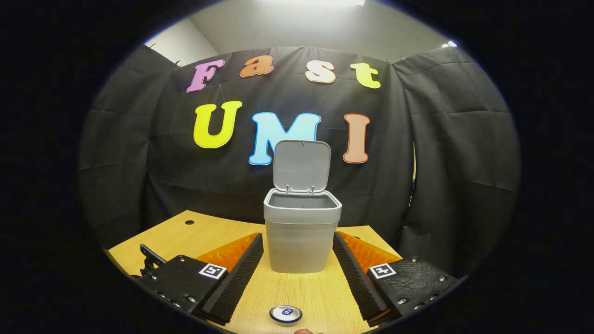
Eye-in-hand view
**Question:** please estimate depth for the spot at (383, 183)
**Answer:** 29.5 inches.

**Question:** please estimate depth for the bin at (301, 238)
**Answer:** 13.2 inches.

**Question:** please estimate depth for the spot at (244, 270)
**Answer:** 3.3 inches.

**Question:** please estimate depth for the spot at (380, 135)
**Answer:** 28.6 inches.

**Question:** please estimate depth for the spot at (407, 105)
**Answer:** 24.7 inches.

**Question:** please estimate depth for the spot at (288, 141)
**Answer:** 18.4 inches.

